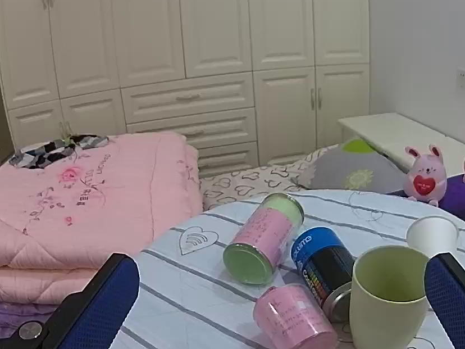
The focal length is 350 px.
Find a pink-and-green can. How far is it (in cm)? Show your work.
Pixel: (263, 239)
Edge pixels: (241, 226), (283, 249)
Apparent size = √((283 − 241)² + (249 − 226)²) = 48 px
Real size ≈ 5.9 cm
Distance from the camera = focal length × real size ÷ apparent size = 350 × 5.9 ÷ 48 = 43.0 cm
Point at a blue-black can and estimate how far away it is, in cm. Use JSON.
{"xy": [324, 264], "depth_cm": 36.5}
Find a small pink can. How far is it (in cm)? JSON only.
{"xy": [294, 323], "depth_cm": 29.1}
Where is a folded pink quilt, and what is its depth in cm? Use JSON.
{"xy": [74, 220], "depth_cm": 84.1}
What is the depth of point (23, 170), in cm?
115.0
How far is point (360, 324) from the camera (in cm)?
28.1
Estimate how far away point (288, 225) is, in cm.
45.3
